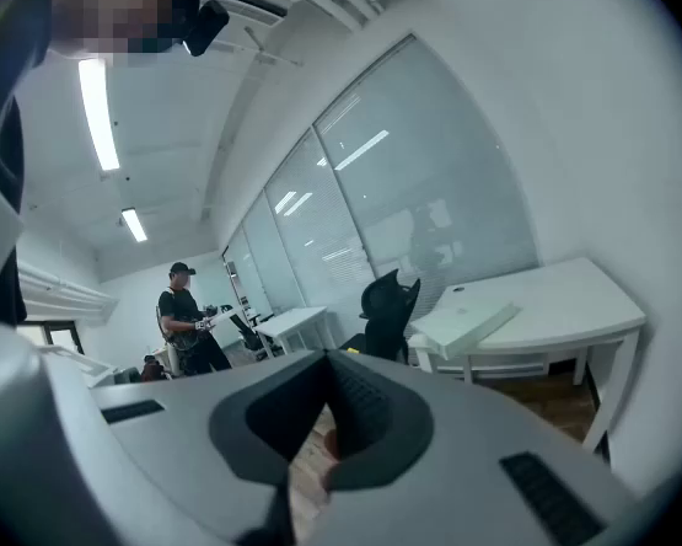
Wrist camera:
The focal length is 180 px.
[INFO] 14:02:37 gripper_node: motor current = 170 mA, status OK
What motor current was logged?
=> 170 mA
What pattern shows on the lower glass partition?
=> Fine horizontal lines, like blinds
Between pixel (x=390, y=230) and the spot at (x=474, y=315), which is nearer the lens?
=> the spot at (x=474, y=315)
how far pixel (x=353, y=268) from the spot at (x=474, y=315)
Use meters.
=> 1.06 m
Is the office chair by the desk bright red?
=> No, the office chair by the desk is black.
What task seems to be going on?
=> A person in a cap seems to be handling a flat white object in an office.
